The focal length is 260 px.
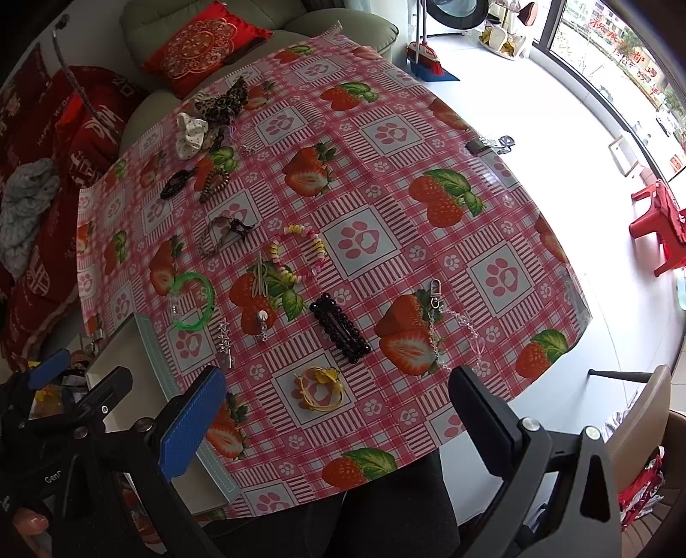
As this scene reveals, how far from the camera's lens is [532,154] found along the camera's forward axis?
85.1cm

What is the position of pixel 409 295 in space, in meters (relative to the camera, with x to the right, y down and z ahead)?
(0.078, 0.002, 0.276)

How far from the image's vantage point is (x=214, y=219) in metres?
0.33

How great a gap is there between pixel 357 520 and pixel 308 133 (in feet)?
1.88

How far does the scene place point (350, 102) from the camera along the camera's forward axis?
344mm

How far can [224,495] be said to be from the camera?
0.23 metres

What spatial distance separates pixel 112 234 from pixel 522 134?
159.2 centimetres

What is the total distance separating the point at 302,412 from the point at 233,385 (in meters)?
0.09

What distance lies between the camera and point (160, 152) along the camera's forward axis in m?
0.40

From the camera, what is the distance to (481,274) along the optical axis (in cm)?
26.9

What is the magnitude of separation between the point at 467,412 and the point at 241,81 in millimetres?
565

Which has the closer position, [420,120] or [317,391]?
[317,391]

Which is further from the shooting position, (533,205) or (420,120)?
(420,120)

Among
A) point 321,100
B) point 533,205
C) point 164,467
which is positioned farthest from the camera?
point 321,100

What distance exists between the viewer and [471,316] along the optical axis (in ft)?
0.86

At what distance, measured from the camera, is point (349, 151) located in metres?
0.32

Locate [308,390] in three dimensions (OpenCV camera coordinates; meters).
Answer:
(-0.030, 0.107, 0.275)
